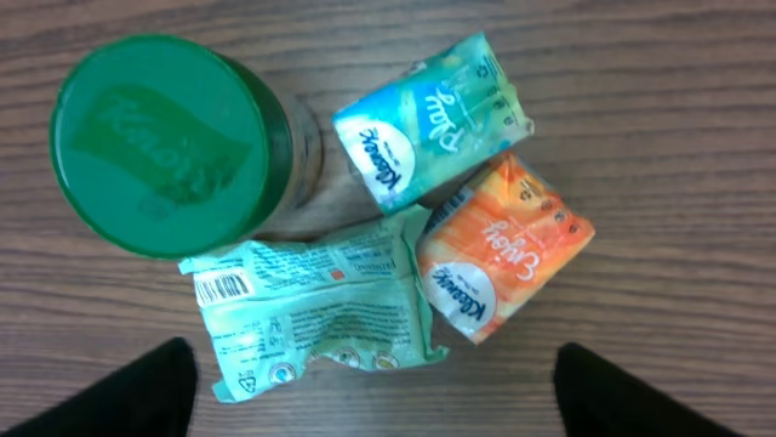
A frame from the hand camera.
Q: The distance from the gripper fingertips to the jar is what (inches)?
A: 3 in
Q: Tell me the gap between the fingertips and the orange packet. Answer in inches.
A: 4 in
